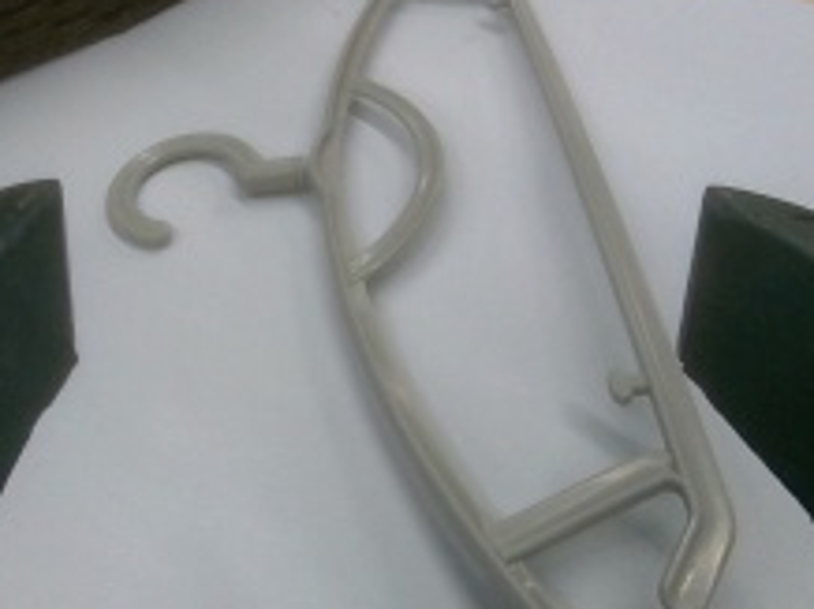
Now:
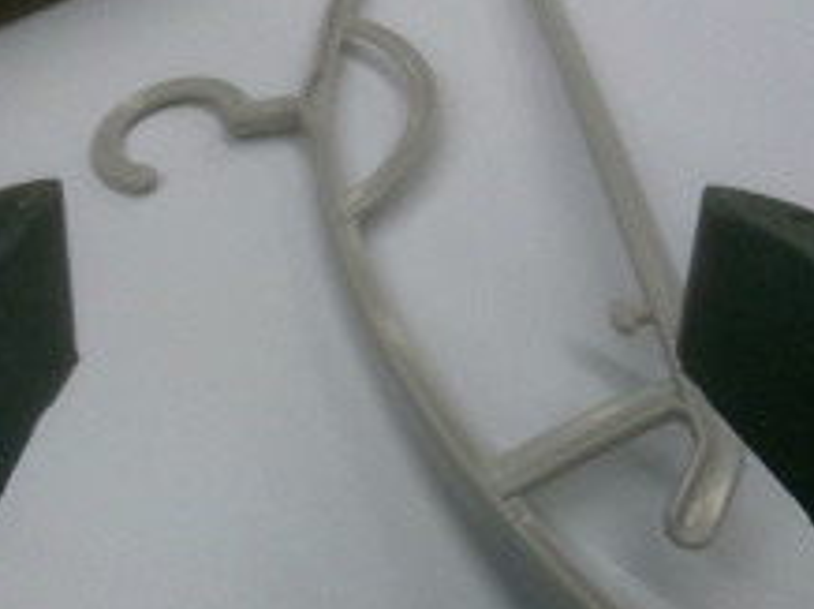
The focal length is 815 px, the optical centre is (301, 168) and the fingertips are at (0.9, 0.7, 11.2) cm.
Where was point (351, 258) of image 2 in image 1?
[360, 319]
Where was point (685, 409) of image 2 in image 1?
[679, 480]
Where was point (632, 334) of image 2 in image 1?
[629, 404]
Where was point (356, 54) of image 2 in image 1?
[363, 114]
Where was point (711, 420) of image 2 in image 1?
[704, 482]
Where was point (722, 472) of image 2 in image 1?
[715, 541]
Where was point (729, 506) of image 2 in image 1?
[722, 575]
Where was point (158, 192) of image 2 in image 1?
[171, 247]
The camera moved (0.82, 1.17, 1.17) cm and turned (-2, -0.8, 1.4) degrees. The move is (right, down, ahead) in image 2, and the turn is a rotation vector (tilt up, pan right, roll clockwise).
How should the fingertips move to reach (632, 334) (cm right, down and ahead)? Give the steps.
Match in image 1: (629, 404)
Lens distortion: small
With the camera's turn undone = (629, 404) rotated by (2, 0.8, -1.4) degrees = (644, 367)
Parallax in y = 367 − 334 = 33 px
Pixels from centre = 367 − 168 = 199 px
Depth = (focal length × move down − pixels from centre × move ahead) / parallax = (815 × 1.17 − 199 × 1.17) / 33 = (953.55 − 232.83) / 33 = 720.72 / 33 = 21.8 cm
Right of the camera = (x − centre x) × depth / focal length = (632 − 301) × 21.8 / 815 = 8.9 cm
Down from the camera = (y − centre y) × depth / focal length = (334 − 168) × 21.8 / 815 = 4.4 cm
From the fingertips = (right, down, depth) − fingertips = (8.9, 4.4, 21.8) − (0.9, 0.7, 11.2) = (8.0, 3.7, 10.6) cm
Would the fingertips close on that exact spot? no
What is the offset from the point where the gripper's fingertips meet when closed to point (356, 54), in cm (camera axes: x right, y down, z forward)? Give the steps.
Match in image 1: (363, 114)
Lens distortion: small
With the camera's turn undone = (363, 114) rotated by (2, 0.8, -1.4) degrees = (373, 84)
Parallax in y = 84 − 54 = 30 px
Pixels from centre = 84 − 168 = -84 px
Depth = (focal length × move down − pixels from centre × move ahead) / parallax = (815 × 1.17 − (-84) × 1.17) / 30 = (953.55 − (-98.28)) / 30 = 1051.83 / 30 = 35.1 cm
Right of the camera = (x − centre x) × depth / focal length = (356 − 301) × 35.1 / 815 = 2.4 cm
Down from the camera = (y − centre y) × depth / focal length = (54 − 168) × 35.1 / 815 = -4.9 cm
From the fingertips = (right, down, depth) − fingertips = (2.4, -4.9, 35.1) − (0.9, 0.7, 11.2) = (1.5, -5.6, 23.9) cm
Would the fingertips close on that exact spot? no
